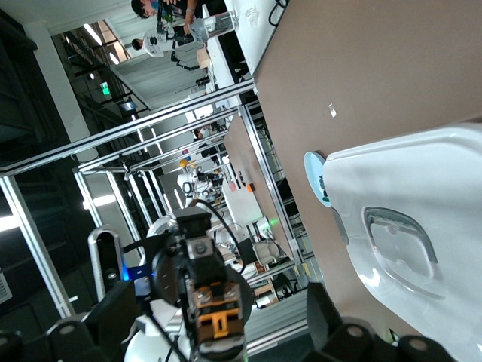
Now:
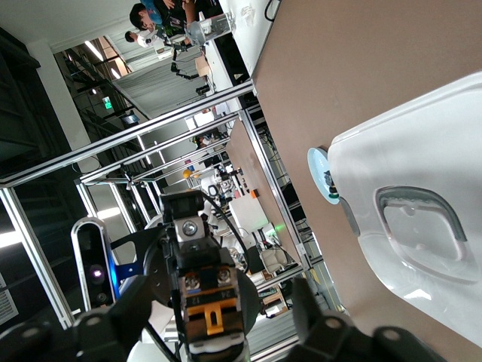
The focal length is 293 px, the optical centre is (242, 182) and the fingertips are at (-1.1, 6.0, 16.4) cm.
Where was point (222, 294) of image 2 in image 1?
[228, 306]
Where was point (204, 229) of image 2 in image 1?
[212, 248]
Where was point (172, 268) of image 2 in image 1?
[181, 276]
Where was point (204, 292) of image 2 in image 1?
[213, 303]
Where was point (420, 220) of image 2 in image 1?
[401, 240]
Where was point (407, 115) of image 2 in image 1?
[393, 150]
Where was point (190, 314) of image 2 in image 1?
[202, 320]
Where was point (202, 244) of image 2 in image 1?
[212, 263]
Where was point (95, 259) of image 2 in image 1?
[110, 263]
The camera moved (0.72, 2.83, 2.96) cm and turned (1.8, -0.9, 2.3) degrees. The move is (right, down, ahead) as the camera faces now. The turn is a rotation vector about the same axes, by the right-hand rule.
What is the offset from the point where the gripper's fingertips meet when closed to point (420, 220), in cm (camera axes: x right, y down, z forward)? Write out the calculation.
Same point in image 1: (401, 240)
Lens distortion: small
Without the rotation = (401, 240) rotated by (-1.8, 0.9, -2.3) degrees = (410, 244)
Disparity in y = 244 - 220 = 24 px
Pixels from centre = 244 - 182 = 62 px
Depth = (focal length * move down - pixels from centre * move ahead) / disparity = (293 * 2.83 - 62 * 2.96) / 24 = (829.19 - 183.52) / 24 = 645.67 / 24 = 26.9 cm
Right of the camera ≈ 16.5 cm
Down from the camera ≈ 3.6 cm
Offset = (right, down, depth) - fingertips = (16.5, 3.6, 26.9) - (-1.1, 6.0, 16.4) = (17.6, -2.4, 10.5) cm
Would the fingertips close on that exact spot? no
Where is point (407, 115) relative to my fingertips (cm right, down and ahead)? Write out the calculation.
Same point in image 1: (393, 150)
Lens distortion: small
Without the rotation = (393, 150) rotated by (-1.8, 0.9, -2.3) degrees = (397, 153)
Disparity in y = 153 - 115 = 38 px
Pixels from centre = 153 - 182 = -29 px
Depth = (focal length * move down - pixels from centre * move ahead) / disparity = (293 * 2.83 - (-29) * 2.96) / 38 = (829.19 - (-85.84)) / 38 = 915.03 / 38 = 24.1 cm
Right of the camera ≈ 13.7 cm
Down from the camera ≈ -5.6 cm
Offset = (right, down, depth) - fingertips = (13.7, -5.6, 24.1) - (-1.1, 6.0, 16.4) = (14.8, -11.6, 7.7) cm
Would the fingertips close on that exact spot? no
